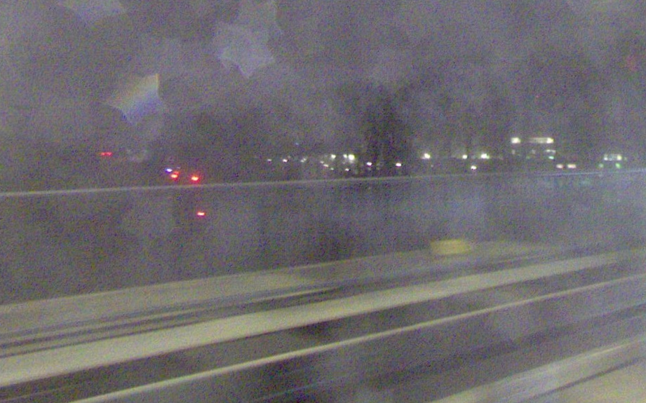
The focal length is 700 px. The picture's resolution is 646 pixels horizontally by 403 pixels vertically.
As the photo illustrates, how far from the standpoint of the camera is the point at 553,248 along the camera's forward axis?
67.7 meters

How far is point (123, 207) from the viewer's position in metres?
5.00

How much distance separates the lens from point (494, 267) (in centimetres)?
5965

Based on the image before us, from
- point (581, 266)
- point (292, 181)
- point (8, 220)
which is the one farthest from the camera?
point (581, 266)

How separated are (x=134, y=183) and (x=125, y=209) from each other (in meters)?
0.18

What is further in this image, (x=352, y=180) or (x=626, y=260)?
(x=626, y=260)

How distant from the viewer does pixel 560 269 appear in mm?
56784

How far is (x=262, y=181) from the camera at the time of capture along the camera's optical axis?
18.4ft

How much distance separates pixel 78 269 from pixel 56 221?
202ft

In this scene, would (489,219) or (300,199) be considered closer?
(300,199)

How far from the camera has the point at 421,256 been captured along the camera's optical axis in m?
67.0

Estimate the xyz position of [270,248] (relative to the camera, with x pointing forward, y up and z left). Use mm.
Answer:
(73546, -4525, 5147)

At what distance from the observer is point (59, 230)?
4.90 metres

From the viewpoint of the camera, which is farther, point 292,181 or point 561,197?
point 561,197

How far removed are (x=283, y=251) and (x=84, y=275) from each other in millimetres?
18394

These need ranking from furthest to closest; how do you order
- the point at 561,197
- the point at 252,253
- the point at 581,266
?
the point at 252,253 > the point at 581,266 > the point at 561,197

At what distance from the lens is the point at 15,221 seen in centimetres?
477

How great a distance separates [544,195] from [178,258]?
64.2 metres

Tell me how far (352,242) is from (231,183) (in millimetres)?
71833

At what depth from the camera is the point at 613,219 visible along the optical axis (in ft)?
26.2

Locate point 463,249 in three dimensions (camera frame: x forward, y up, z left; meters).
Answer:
(69.56, -4.73, -14.22)

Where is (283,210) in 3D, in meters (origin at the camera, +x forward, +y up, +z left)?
(5.82, -0.06, 0.31)

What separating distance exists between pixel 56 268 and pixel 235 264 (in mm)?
14792
